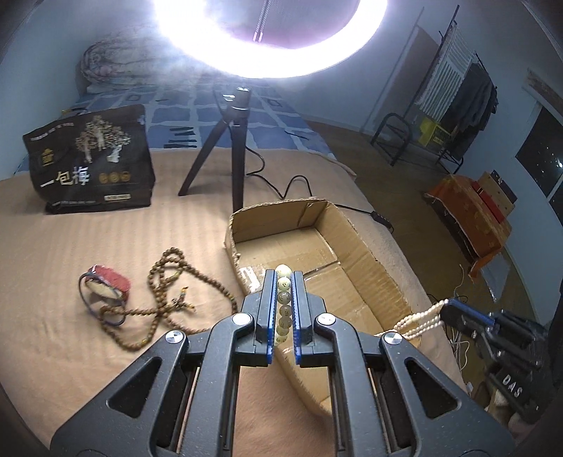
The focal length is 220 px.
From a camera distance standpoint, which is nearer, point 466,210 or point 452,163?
point 466,210

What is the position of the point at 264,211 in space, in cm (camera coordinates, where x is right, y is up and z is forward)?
(-2.3, 1.3, 29.3)

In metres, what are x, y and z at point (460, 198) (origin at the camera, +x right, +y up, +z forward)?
(1.259, 0.162, 1.141)

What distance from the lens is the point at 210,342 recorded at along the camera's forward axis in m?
0.07

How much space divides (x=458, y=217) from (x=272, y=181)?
148.8cm

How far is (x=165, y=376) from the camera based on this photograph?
4.6cm

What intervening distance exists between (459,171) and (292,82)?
2.51m

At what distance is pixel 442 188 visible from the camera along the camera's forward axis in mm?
1276

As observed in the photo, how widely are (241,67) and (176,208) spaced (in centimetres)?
23.3

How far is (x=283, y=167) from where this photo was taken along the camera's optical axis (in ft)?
1.57

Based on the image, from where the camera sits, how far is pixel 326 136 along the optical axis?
1.61m

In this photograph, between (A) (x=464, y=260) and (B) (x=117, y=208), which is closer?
(B) (x=117, y=208)

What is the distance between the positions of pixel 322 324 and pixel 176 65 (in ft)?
3.45

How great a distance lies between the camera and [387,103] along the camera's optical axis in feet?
5.74

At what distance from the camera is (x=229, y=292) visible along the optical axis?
0.26 m

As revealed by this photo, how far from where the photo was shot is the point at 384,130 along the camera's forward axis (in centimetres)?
199.6

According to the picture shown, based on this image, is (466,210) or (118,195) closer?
(118,195)
